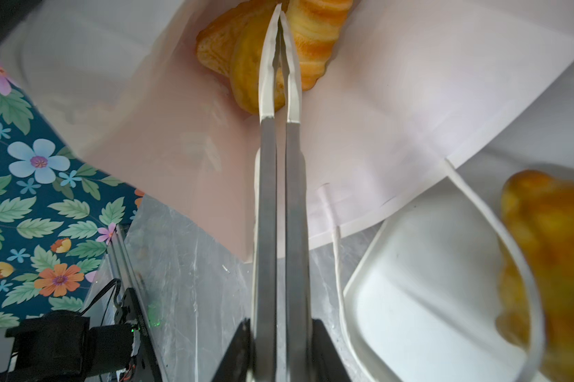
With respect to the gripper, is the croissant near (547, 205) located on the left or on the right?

Right.

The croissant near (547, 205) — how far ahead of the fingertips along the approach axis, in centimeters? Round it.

Roughly 3 cm.

